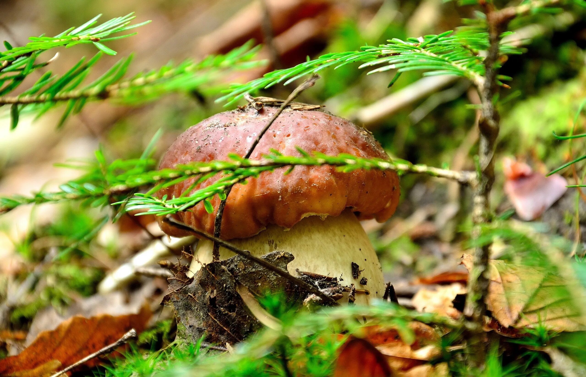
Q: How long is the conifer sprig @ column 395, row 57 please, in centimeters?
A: 10.6 cm.
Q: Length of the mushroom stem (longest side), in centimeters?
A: 7.7 cm.
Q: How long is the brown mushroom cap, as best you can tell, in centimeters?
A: 9.8 cm.
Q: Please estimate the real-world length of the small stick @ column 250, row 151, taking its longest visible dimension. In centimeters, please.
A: 7.9 cm.
